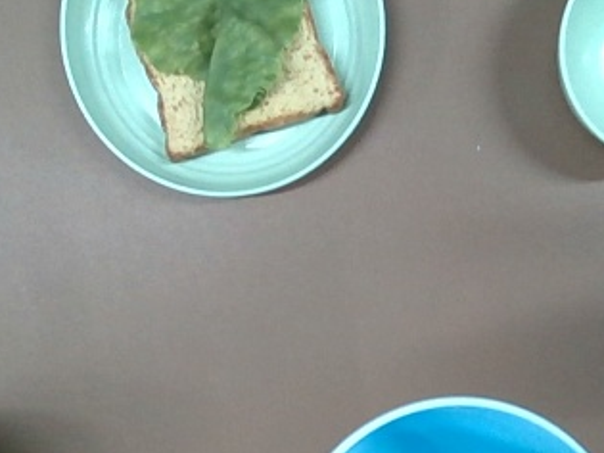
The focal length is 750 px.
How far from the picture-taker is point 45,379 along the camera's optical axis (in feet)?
1.66

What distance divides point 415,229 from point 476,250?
0.04 meters

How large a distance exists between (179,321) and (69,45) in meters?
0.19

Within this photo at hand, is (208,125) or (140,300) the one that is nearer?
(208,125)

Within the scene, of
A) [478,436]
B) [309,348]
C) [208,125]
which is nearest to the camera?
[478,436]

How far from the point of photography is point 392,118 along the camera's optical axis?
0.49 m

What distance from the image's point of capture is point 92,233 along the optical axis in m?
0.50

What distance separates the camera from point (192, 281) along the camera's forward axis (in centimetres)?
49.8

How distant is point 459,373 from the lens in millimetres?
488

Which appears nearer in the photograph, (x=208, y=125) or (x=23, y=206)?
(x=208, y=125)

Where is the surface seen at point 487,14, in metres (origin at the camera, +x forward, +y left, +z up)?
(0.481, -0.118, 0.133)

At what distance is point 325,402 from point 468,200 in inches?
6.47

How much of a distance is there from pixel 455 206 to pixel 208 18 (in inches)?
7.57

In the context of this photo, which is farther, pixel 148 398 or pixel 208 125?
pixel 148 398

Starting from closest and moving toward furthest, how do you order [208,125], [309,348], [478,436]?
[478,436] < [208,125] < [309,348]

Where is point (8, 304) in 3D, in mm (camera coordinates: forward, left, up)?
(507, 198, -53)

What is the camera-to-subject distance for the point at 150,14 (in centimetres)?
46.8

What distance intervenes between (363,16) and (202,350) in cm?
23.8

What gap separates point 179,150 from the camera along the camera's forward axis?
1.549 ft

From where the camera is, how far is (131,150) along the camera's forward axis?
0.48m

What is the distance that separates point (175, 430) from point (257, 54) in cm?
25.2

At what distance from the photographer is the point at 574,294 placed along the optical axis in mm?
481

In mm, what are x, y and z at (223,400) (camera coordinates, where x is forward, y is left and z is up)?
(499, 53, -118)
